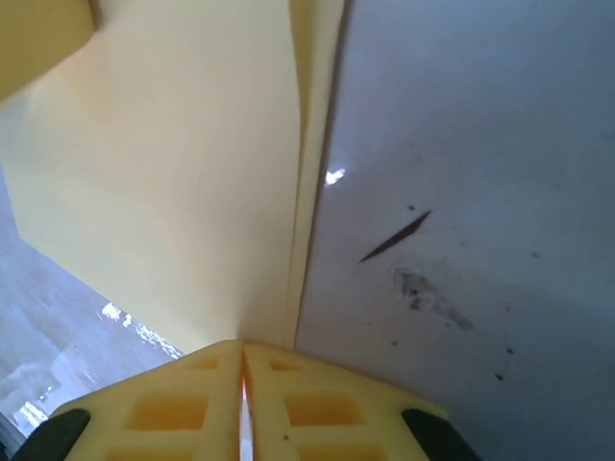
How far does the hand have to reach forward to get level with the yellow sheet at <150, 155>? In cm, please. I'd say 1.1 cm.
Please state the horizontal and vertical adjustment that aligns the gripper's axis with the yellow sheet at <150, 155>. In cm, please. It's 1.9 cm left and 4.1 cm up.
